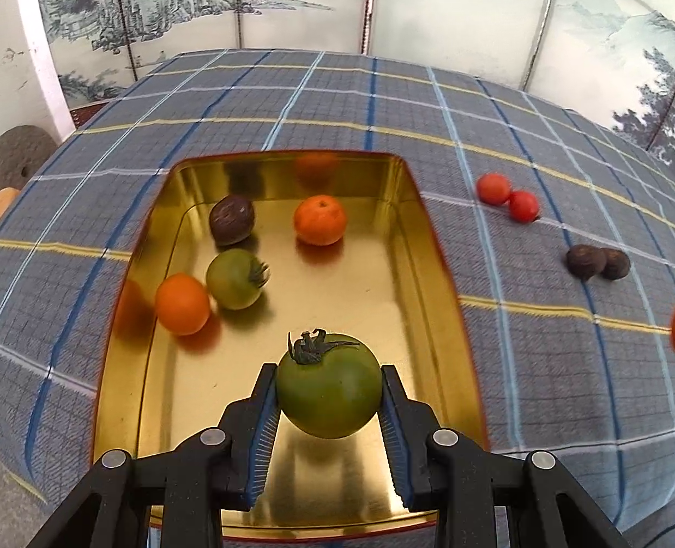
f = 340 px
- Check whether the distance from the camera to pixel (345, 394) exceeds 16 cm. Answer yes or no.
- no
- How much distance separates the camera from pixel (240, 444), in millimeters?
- approximately 75 mm
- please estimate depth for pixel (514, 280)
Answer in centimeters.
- approximately 24.2 cm
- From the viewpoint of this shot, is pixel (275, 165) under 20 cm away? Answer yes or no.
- no
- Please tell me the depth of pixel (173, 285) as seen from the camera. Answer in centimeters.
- approximately 17.8 cm
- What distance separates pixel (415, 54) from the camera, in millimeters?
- approximately 805 mm
